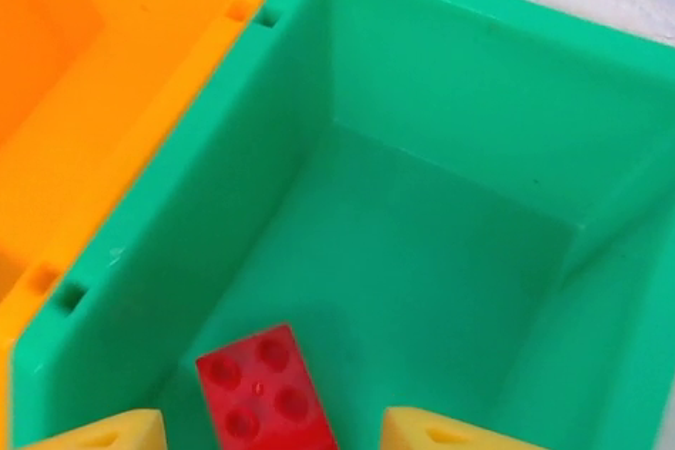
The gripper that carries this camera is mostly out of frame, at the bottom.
What two moves in the plane perpendicular to the gripper's axis would put the TCP in line with the green bin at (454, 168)? No need to be exact. Say it as you would aloud.
Right by seven centimetres, up by zero centimetres
In a straight line, how far is the red brick from the fingertips? No need to be exact. Say it as you would aloud.
Seven centimetres
If the end effector travels 7 centimetres straight along where it's pointed, does it stop short of the green bin? (yes/no)
Yes
